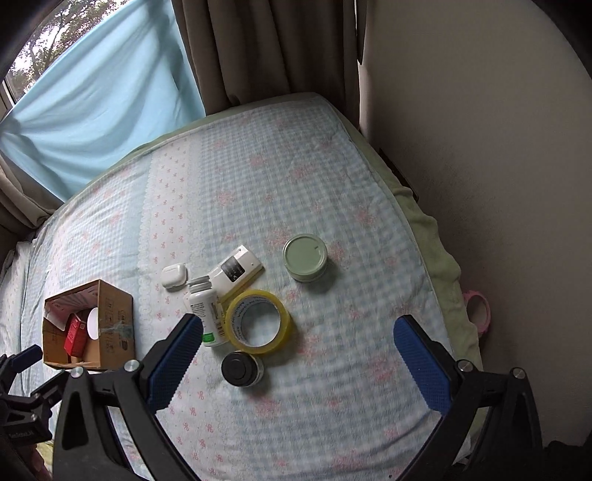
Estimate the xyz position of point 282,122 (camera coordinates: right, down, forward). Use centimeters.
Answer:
(-3.7, -35.6, 54.8)

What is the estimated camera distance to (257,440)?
0.255 m

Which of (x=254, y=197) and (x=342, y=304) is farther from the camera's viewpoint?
(x=254, y=197)

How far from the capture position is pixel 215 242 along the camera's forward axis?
0.415m

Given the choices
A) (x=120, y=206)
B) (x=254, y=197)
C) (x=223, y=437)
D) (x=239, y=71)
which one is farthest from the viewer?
(x=239, y=71)

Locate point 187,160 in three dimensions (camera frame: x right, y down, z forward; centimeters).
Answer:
(-29.8, -25.6, 53.7)

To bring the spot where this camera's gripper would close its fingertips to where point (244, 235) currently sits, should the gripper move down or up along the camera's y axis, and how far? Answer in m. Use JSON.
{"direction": "up", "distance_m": 0.069}

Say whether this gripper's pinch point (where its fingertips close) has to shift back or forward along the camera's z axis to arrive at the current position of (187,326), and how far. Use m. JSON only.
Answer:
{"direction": "back", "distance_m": 0.033}

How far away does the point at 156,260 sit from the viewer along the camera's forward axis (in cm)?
41.6

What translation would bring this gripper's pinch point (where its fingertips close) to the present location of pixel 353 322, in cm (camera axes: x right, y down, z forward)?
(8.6, 6.9, 19.5)

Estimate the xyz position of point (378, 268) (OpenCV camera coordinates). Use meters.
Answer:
(0.135, 0.025, 0.355)

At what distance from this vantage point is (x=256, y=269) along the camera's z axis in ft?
1.231

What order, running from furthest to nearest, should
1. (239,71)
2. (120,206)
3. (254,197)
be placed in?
(239,71) → (120,206) → (254,197)

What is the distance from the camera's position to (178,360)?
0.082 m

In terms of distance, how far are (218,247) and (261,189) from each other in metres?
0.150

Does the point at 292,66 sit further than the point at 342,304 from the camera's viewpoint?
Yes

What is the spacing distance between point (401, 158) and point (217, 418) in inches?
31.75

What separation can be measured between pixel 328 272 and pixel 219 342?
0.669ft

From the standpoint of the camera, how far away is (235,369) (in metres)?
0.278

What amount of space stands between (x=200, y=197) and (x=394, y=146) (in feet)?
1.972

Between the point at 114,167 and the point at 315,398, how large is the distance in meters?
0.930

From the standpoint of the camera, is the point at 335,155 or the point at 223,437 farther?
the point at 335,155

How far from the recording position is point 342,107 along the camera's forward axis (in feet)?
2.295

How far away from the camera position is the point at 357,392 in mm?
275

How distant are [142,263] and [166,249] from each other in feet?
0.242

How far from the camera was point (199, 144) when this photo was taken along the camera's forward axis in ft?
1.835

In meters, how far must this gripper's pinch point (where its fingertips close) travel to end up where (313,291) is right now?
0.229
